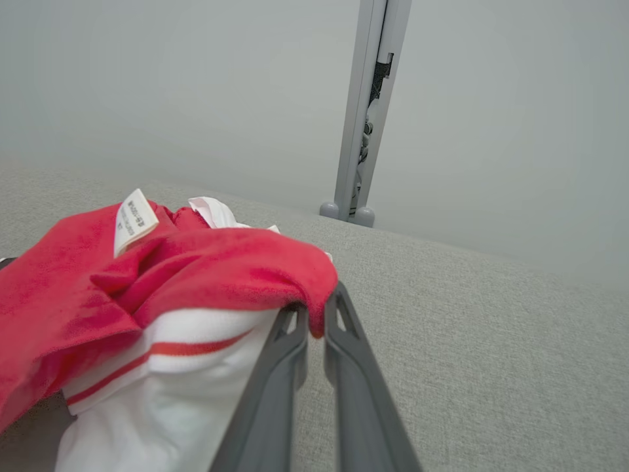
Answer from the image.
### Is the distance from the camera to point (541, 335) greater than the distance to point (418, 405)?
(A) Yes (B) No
(A) Yes

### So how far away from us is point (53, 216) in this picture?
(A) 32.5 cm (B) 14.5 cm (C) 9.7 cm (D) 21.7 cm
(A) 32.5 cm

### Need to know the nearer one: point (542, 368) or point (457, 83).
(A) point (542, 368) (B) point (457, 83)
(A) point (542, 368)

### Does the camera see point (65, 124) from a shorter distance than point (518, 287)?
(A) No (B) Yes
(A) No

